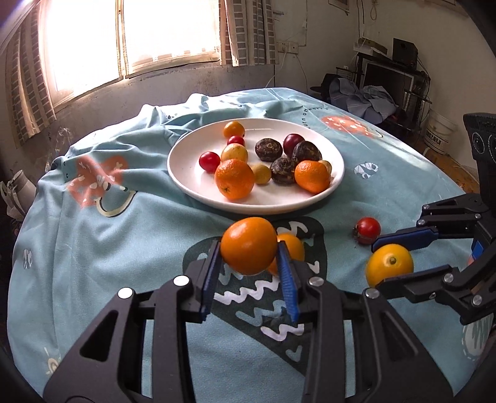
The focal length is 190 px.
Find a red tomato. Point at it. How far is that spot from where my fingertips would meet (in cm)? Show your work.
Where the fingertips would meet: pixel (247, 246), depth ≈ 13.1 cm
Red tomato: pixel (209, 160), depth ≈ 25.6 cm
Forward = object depth - fingertip depth = 25.6 - 13.1 = 12.5 cm
Right of the fingertips ≈ -5.3 cm
Down from the fingertips ≈ -8.5 cm
Straight-line distance = sqrt(forward^2 + right^2 + down^2) = sqrt(12.5^2 + (-5.3)^2 + (-8.5)^2) = 16.0 cm
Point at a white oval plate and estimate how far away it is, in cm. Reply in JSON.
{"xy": [267, 199], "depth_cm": 22.5}
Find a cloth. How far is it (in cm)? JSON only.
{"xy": [371, 104], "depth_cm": 85.7}
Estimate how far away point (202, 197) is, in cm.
18.4
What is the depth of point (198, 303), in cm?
6.9
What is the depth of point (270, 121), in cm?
35.7
